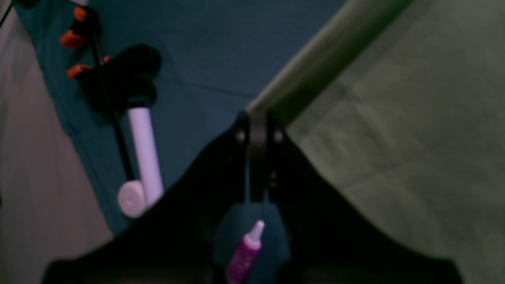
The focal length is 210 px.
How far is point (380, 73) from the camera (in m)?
0.121
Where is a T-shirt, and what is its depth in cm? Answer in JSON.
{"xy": [394, 118], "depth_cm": 12.0}
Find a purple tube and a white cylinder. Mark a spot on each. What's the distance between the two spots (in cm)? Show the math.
Purple tube: pixel (246, 252), depth ≈ 15.0 cm
White cylinder: pixel (143, 154), depth ≈ 18.2 cm
Gap across the image ≈ 11.1 cm
Depth gap = 18.2 - 15.0 = 3.2 cm
Distance = sqrt(gap across the image^2 + depth gap^2) = sqrt(11.1^2 + 3.2^2) = 11.6 cm
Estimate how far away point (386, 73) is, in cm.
12.0
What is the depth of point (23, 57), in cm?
29.9
